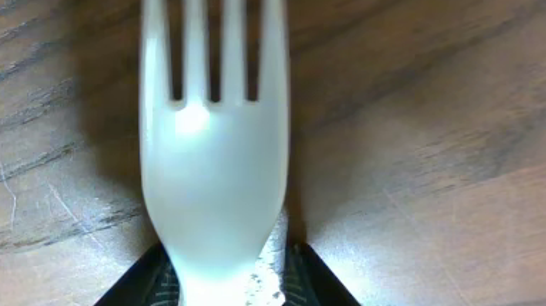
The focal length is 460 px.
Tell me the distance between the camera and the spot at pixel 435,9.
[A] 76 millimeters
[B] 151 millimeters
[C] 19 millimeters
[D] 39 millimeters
[A]

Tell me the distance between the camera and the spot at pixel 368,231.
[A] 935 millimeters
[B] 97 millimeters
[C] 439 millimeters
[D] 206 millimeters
[B]

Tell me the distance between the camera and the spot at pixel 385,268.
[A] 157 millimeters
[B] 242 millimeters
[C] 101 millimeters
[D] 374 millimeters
[C]

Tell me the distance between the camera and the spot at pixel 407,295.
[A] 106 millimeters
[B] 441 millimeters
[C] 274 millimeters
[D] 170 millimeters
[A]

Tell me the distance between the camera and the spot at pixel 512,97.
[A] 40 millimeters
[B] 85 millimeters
[B]

